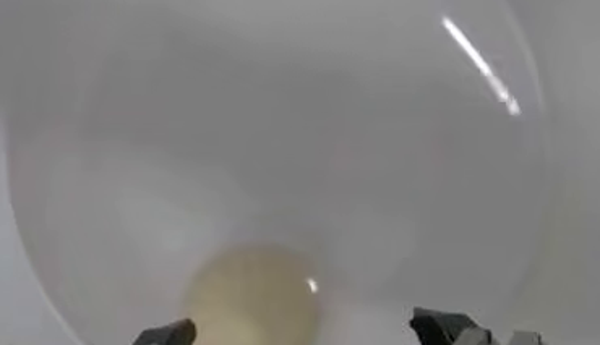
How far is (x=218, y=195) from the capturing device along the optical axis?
32.0 cm

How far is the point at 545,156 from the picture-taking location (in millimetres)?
346

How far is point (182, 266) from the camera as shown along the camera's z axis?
0.315 m

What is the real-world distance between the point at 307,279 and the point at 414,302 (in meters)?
0.069

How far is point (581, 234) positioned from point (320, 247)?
0.175 metres

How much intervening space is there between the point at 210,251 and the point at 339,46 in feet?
0.481

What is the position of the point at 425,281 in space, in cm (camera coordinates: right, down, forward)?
(7.8, 6.8, 33.4)

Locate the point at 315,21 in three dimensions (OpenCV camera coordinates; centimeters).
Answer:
(0.9, -9.0, 32.6)

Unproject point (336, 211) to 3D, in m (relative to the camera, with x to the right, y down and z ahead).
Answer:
(0.022, 0.024, 0.329)

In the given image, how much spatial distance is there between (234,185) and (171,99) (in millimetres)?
63

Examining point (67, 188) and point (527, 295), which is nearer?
point (67, 188)

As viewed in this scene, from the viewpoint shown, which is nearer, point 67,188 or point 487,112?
point 67,188

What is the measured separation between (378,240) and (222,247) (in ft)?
0.314

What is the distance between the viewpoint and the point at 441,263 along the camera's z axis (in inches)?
13.22

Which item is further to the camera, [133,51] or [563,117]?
[563,117]

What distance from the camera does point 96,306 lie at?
0.305 meters

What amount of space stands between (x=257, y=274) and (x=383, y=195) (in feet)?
0.301

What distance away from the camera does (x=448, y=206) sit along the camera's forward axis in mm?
337

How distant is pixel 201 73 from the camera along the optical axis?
1.048ft

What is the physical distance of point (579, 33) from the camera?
14.12 inches

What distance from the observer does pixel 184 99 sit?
318 mm
